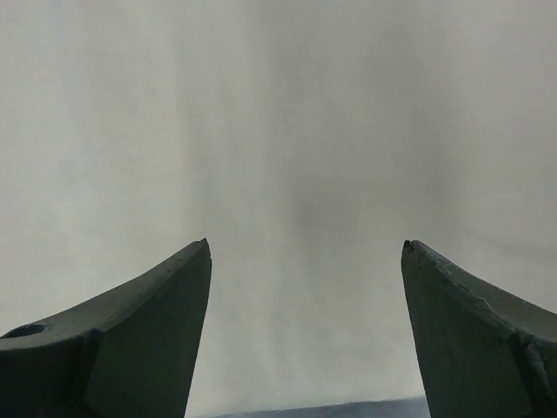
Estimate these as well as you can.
camera depth of the spot at (517, 238): 21.0 centimetres.
est. distance the spot at (139, 308) to the spot at (99, 73): 21.3 centimetres.
more remote of the spot at (139, 308) and the spot at (299, 151): The spot at (299, 151).
